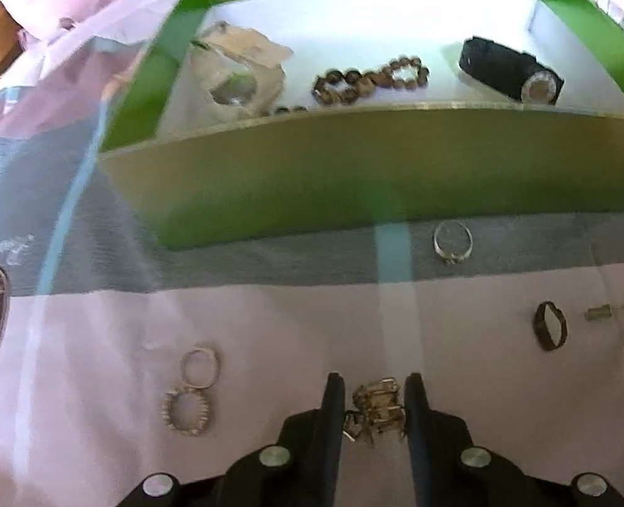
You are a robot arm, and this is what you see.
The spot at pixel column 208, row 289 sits 17.5 centimeters from the camera.
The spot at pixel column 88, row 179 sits 23.0 centimeters from the camera.
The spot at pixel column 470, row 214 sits 17.3 centimeters from the camera.
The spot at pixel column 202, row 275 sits 17.9 centimeters from the camera.
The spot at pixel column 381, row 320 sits 15.8 centimeters from the camera.
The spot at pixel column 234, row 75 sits 23.0 centimeters from the camera.
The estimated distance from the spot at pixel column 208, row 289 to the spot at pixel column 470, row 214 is 12.9 centimeters.
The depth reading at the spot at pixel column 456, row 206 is 16.8 centimeters.
